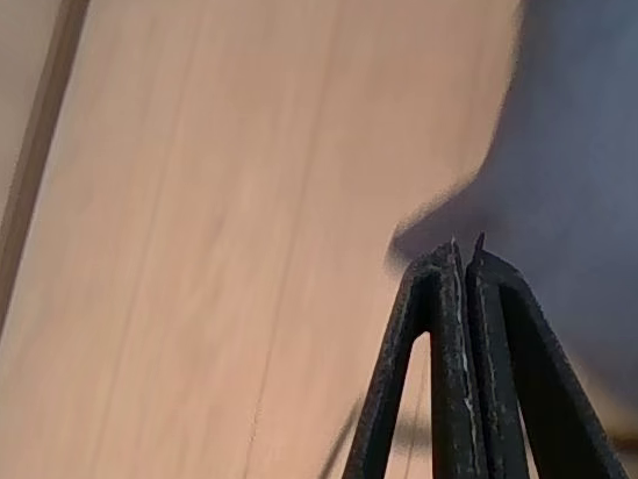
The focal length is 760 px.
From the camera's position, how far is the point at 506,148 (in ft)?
1.558

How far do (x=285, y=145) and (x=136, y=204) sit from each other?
0.253 metres

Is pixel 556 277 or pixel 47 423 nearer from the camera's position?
pixel 556 277

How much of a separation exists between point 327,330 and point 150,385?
0.924ft

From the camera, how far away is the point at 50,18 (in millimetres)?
1215

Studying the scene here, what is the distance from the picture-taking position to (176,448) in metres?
1.106

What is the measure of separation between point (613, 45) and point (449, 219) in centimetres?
16.4

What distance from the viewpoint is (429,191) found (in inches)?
43.25

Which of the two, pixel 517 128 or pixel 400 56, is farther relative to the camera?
pixel 400 56

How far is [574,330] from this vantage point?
1.525ft

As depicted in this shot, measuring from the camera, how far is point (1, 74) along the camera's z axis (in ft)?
3.761

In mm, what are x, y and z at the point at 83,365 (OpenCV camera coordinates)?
(-356, 195, 1183)

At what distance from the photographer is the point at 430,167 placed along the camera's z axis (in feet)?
3.632

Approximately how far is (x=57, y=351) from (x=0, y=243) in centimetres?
18.4

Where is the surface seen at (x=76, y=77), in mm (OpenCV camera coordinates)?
(-393, -263, 1310)

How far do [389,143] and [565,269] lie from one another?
710 millimetres

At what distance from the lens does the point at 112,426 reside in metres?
1.145

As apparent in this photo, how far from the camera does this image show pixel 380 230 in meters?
1.104

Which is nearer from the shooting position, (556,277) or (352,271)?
(556,277)

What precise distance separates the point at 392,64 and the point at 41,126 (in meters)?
0.554

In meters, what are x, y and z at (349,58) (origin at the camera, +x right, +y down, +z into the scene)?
(0.050, -0.275, 1.184)
